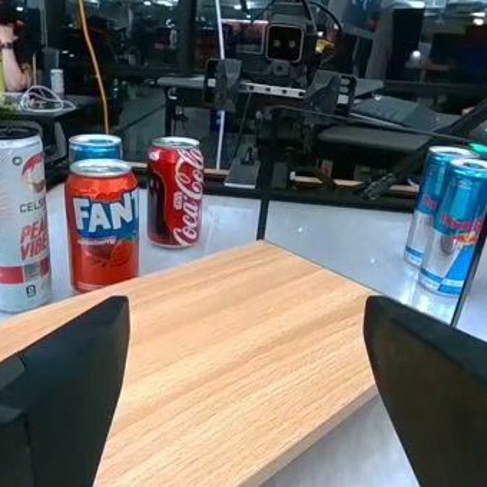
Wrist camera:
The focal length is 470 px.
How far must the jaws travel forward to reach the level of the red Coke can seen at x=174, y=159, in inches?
16.3 inches
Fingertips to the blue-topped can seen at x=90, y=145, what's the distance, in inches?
14.7 inches
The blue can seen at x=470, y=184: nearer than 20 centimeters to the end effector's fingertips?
No
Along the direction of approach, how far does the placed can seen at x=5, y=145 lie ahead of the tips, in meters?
0.260 meters
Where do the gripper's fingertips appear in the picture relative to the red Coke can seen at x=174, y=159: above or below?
Below
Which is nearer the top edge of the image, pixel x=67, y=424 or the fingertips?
The fingertips
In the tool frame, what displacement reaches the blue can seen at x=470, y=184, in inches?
9.7 inches right, 2.0 inches down and 13.3 inches forward
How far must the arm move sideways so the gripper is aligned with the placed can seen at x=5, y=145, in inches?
6.4 inches left
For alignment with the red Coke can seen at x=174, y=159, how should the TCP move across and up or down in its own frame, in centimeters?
4.2 centimeters left and 4.2 centimeters down
